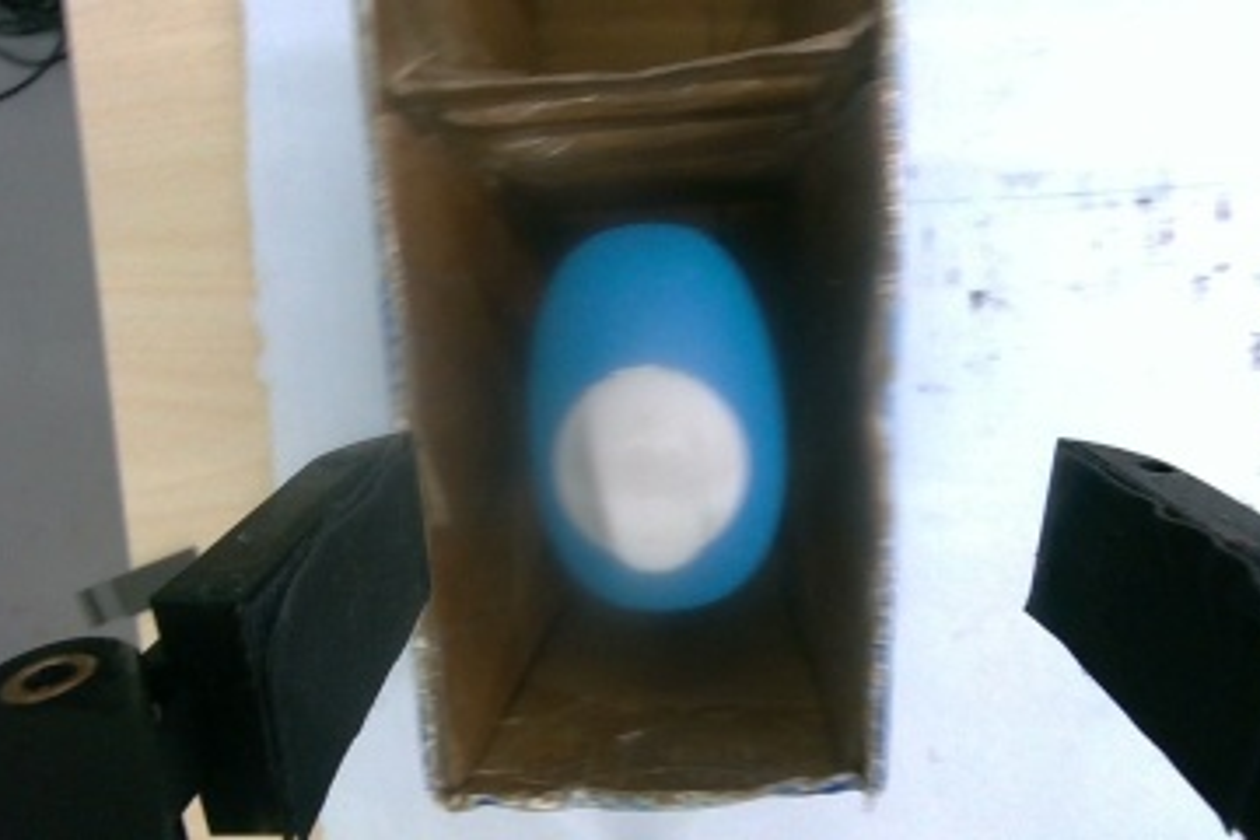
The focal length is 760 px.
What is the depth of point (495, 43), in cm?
23.4
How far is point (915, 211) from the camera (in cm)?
30.9
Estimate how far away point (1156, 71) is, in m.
0.300
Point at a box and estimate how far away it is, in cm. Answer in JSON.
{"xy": [582, 113], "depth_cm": 18.4}
